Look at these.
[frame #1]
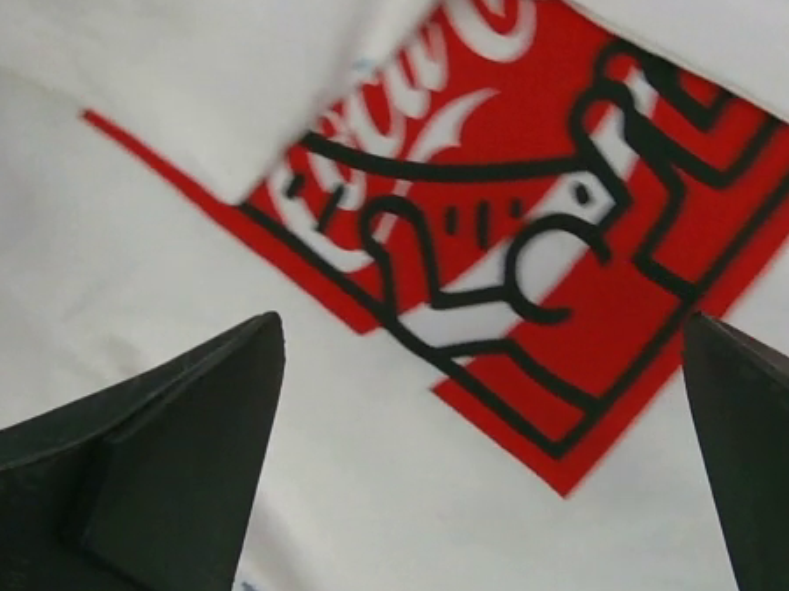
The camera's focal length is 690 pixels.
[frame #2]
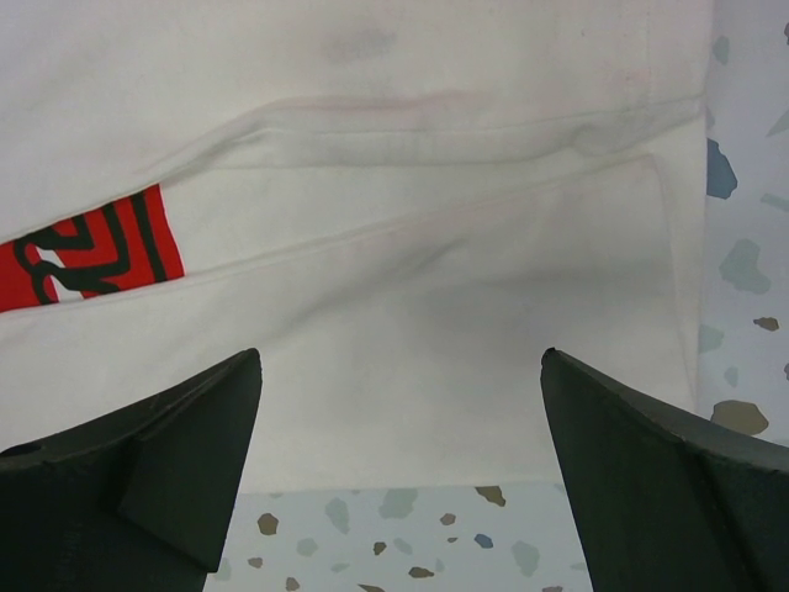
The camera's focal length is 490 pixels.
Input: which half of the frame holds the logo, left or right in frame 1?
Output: Right
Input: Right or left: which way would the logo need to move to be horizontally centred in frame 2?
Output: Right
